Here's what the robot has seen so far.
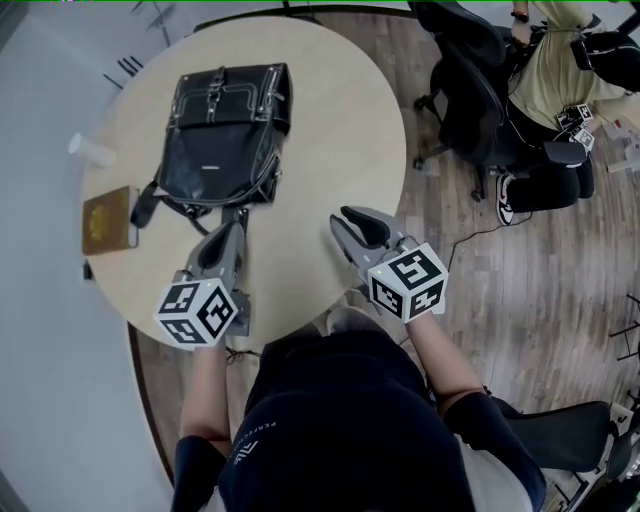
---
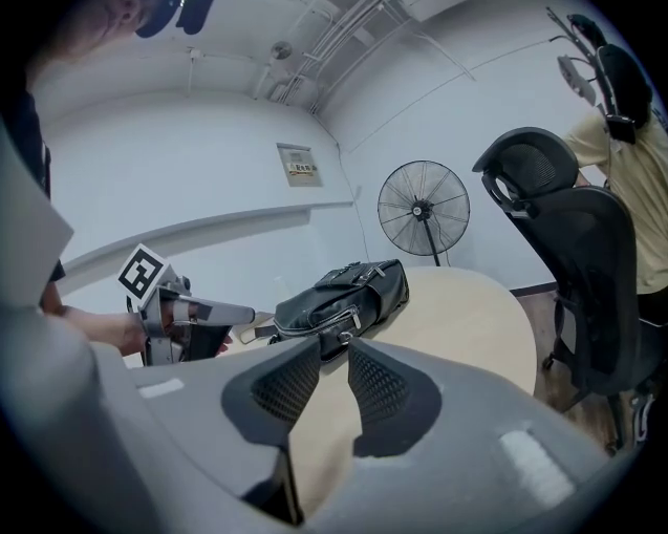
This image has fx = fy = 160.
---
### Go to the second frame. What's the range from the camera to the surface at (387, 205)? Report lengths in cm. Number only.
131.0

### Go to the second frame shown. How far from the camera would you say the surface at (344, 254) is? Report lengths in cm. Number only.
168.2

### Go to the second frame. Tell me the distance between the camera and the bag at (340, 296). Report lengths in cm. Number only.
29.8

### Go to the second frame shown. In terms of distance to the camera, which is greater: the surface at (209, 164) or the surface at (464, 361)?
surface at (209, 164)

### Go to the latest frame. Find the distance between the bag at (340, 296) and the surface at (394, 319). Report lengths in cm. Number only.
14.9

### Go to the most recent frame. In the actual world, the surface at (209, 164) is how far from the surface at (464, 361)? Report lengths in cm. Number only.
163.0

